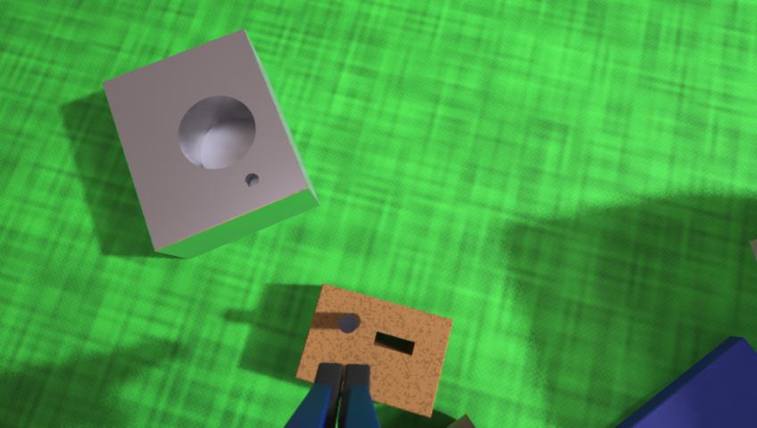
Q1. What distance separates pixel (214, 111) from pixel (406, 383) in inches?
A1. 6 in

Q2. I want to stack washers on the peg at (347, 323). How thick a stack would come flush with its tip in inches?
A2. 1 in

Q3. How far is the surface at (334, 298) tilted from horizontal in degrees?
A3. 0 deg

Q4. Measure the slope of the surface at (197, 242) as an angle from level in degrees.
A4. 90 deg

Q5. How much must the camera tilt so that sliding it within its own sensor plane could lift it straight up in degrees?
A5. 78 deg

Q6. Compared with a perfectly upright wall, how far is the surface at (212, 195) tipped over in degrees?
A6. 90 deg

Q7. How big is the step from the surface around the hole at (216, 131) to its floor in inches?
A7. 1 in

